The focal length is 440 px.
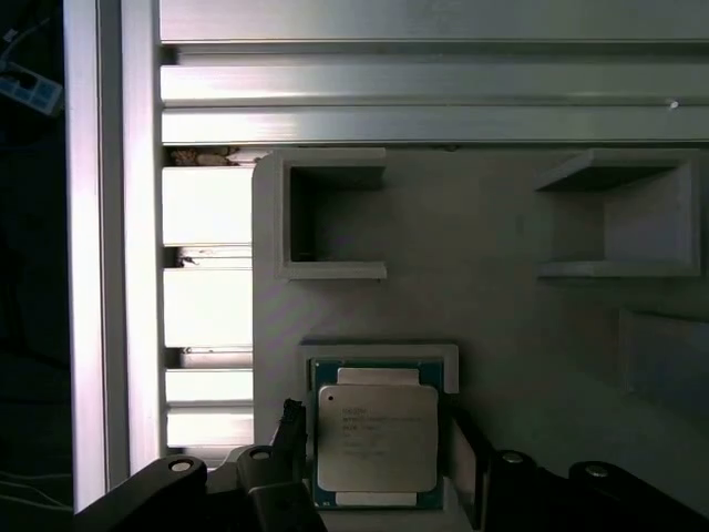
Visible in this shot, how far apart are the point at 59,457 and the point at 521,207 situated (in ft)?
3.948

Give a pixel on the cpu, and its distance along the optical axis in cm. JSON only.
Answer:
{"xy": [373, 439], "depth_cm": 15.2}

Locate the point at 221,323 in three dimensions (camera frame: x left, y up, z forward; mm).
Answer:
(52, -19, 173)

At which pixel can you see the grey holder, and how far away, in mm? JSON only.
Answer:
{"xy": [500, 299], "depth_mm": 167}

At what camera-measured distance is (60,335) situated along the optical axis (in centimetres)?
98.7

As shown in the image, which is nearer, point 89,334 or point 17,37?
point 89,334

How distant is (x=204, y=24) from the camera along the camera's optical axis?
0.171 meters

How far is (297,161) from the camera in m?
0.129

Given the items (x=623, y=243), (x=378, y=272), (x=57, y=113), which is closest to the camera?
(x=378, y=272)

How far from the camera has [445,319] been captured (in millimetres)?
167

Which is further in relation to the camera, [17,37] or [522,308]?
[17,37]

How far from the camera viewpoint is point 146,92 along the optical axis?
0.561ft

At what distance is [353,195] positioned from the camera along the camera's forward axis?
16.7 centimetres

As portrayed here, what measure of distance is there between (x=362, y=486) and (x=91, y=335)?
0.391ft

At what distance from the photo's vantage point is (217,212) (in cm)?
17.2

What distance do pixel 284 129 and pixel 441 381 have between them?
0.370 feet

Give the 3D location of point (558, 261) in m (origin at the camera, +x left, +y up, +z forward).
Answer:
(-0.079, 0.005, 0.167)

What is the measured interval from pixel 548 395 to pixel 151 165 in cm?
17.8

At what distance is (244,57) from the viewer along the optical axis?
6.79 inches
